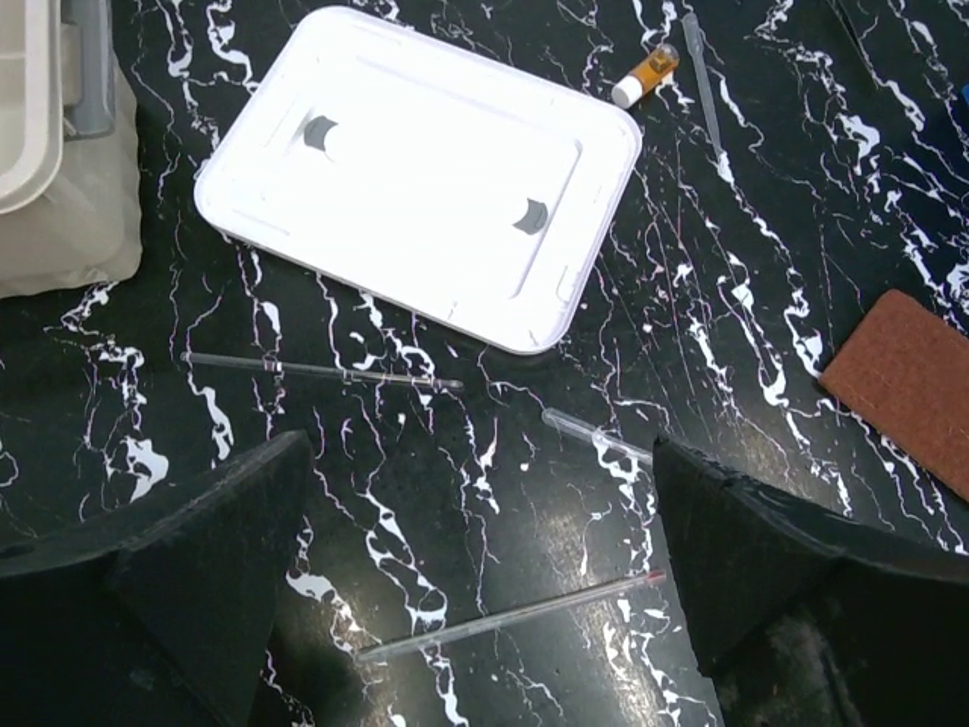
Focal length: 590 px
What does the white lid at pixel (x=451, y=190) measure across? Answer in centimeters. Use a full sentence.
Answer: The white lid at pixel (x=451, y=190) measures 29.0 centimeters across.
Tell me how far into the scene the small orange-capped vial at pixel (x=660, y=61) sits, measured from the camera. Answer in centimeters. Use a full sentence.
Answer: The camera sees the small orange-capped vial at pixel (x=660, y=61) at a depth of 48.9 centimeters.
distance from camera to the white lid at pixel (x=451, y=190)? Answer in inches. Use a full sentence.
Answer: The camera sees the white lid at pixel (x=451, y=190) at a depth of 17.8 inches.
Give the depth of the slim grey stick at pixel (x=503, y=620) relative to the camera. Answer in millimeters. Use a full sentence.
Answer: The z-distance from the camera to the slim grey stick at pixel (x=503, y=620) is 374 millimeters.
